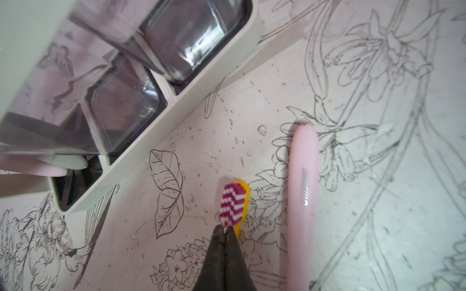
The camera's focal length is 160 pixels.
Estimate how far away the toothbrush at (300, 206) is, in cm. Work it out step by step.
True size ~ 1.5 cm
Endpoints: (287, 206), (315, 208)
Size in pixels = sqrt((315 - 287)**2 + (208 - 206)**2) = 28 px
Depth = focal length * true size / size in pixels = 160 * 1.5 / 28 = 8.6 cm
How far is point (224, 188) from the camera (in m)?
0.113
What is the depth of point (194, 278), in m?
0.114
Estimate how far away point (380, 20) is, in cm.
8.9
